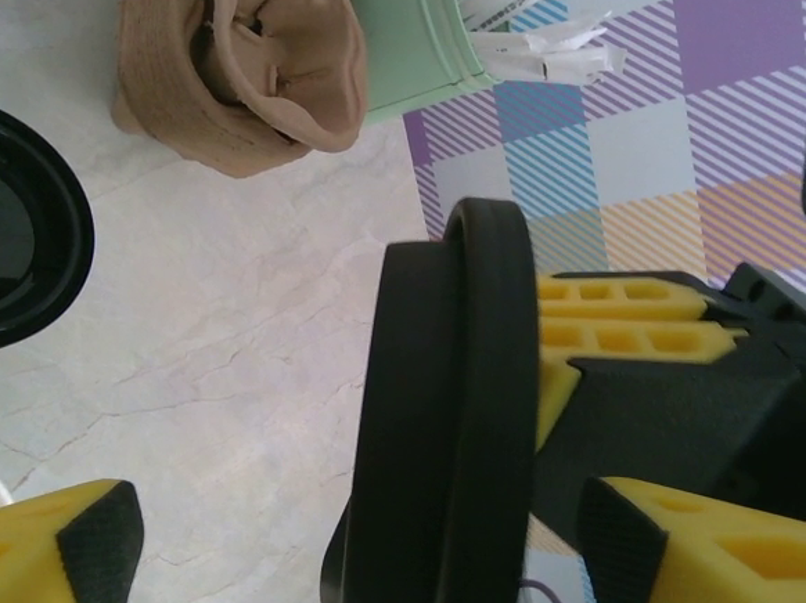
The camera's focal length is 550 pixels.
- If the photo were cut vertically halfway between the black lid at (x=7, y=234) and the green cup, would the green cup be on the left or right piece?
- right
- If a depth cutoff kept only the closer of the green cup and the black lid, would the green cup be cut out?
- yes
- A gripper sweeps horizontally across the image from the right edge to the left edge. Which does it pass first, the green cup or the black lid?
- the green cup
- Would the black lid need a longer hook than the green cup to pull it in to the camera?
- no
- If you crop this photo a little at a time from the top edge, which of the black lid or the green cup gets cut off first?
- the green cup
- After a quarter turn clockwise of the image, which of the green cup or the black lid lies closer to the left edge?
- the black lid
